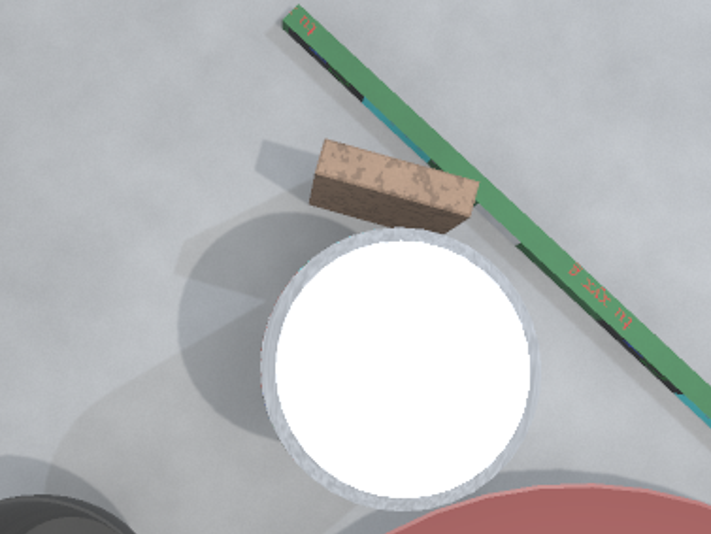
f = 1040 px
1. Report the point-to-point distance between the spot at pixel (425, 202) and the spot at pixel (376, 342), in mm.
59
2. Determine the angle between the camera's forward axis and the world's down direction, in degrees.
6
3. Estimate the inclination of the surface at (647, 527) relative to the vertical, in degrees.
65
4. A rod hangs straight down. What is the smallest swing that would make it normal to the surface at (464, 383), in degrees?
0
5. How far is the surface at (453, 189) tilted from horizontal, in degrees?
0
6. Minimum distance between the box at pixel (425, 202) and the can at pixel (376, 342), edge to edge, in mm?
12
